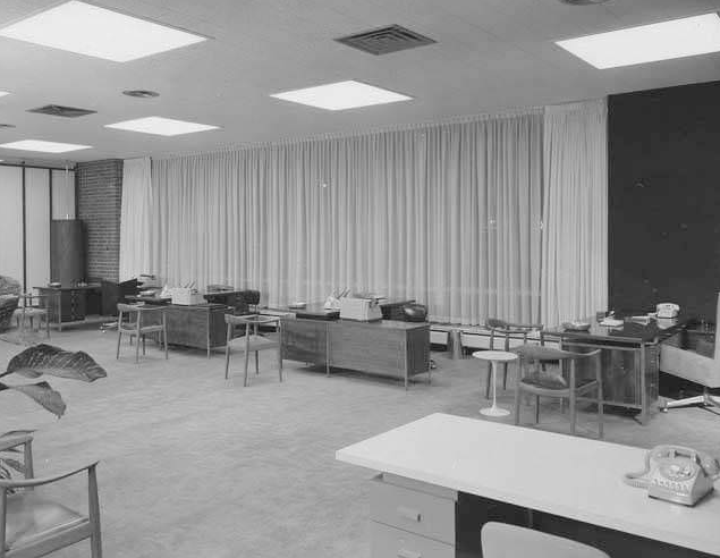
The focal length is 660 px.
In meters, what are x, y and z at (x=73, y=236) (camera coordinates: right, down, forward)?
(-5.48, -0.81, 12.67)

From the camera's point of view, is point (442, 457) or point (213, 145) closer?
point (442, 457)

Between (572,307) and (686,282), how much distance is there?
1.28m

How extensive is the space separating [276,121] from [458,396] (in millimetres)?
4373

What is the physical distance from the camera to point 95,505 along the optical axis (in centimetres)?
255

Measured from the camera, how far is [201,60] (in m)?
5.61

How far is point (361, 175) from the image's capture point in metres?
9.68

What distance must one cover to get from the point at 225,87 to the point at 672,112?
4577mm

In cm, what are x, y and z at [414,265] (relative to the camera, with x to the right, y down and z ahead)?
(76, -18, 921)

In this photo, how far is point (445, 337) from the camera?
8.78 metres

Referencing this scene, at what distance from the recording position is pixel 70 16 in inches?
178

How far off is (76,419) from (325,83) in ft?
12.6

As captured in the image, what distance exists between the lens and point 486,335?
27.5 ft

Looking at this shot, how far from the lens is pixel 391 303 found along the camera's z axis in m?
8.44

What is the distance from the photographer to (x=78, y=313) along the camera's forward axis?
38.1ft

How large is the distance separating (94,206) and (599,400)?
11.0m

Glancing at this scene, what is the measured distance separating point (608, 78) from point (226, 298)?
6079 mm

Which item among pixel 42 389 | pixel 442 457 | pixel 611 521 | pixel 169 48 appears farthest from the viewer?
pixel 169 48

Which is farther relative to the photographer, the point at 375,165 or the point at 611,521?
the point at 375,165

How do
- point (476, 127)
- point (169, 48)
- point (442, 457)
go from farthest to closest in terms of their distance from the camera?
point (476, 127), point (169, 48), point (442, 457)

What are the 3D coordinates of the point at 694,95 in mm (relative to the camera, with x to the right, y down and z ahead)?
(3366, -1843, 6654)

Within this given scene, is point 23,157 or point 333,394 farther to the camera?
point 23,157

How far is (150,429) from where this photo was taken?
17.5 ft
